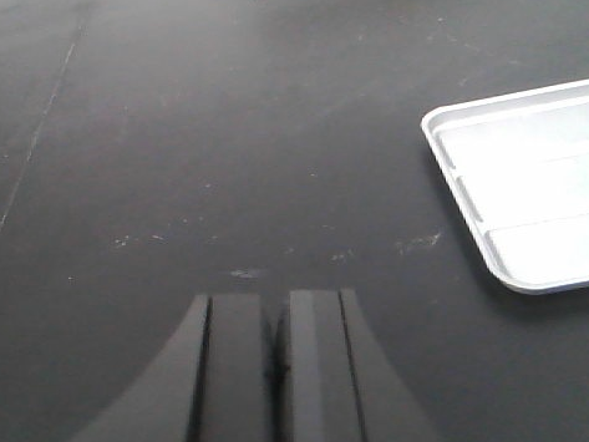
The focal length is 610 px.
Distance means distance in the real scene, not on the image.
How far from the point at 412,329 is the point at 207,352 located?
0.614 feet

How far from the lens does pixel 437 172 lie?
13.46 inches

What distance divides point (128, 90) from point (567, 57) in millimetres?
324

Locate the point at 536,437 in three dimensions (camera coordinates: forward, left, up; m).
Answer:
(0.227, -0.085, -0.076)

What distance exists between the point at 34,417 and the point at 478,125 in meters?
0.278

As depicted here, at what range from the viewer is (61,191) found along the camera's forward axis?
0.397 meters

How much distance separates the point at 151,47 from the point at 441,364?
0.405 metres

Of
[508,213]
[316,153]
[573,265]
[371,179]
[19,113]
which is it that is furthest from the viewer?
[19,113]

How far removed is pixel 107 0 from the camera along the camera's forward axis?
2.152 feet

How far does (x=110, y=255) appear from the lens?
1.115ft

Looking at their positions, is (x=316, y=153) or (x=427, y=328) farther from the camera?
(x=316, y=153)

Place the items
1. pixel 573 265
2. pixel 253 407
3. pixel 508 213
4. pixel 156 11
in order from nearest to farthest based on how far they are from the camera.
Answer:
pixel 253 407 < pixel 573 265 < pixel 508 213 < pixel 156 11

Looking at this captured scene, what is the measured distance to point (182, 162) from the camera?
395 mm

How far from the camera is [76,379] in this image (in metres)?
0.283

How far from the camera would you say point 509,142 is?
0.345 meters

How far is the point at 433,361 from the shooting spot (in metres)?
0.256

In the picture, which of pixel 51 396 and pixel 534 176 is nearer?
pixel 51 396

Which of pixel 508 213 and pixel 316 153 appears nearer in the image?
pixel 508 213

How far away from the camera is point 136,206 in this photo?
1.212 ft

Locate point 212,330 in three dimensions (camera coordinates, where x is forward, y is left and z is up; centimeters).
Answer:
(10.2, 1.3, -1.8)

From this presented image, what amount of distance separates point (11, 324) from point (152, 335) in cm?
8.0

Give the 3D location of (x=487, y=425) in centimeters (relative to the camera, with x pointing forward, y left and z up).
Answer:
(23.3, -7.0, -7.4)
